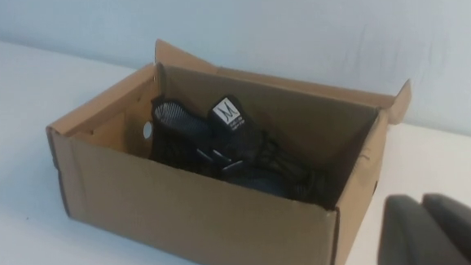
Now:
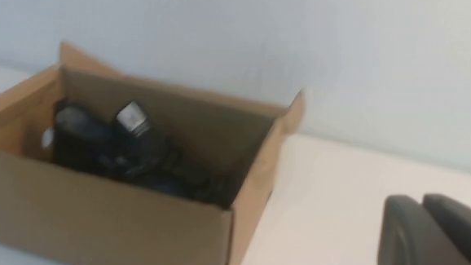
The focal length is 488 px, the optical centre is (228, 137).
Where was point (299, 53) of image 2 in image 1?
[402, 35]
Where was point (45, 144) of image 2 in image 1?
[145, 137]
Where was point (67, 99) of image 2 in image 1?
[164, 95]
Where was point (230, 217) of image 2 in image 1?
[334, 217]
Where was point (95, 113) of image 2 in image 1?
[191, 108]
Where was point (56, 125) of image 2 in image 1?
[155, 120]
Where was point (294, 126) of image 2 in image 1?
[400, 117]
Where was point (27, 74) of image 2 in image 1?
[125, 71]
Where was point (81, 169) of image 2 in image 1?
[179, 163]
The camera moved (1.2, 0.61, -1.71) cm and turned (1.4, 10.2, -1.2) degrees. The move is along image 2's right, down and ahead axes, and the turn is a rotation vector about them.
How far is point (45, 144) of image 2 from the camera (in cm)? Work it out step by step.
Match in image 1: (145, 137)
Lens distortion: small
With the camera's turn undone = (145, 137) rotated by (-1.4, -10.2, 1.2) degrees = (52, 146)
Parallax in x = 52 − 45 = 7 px, too small to triangulate
Depth ≈ 66.9 cm
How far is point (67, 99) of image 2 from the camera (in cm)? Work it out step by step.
Match in image 1: (164, 95)
Lens distortion: small
With the camera's turn undone = (164, 95) rotated by (-1.4, -10.2, 1.2) degrees = (74, 103)
Parallax in x = 74 − 67 = 7 px, too small to triangulate
Depth ≈ 68.3 cm
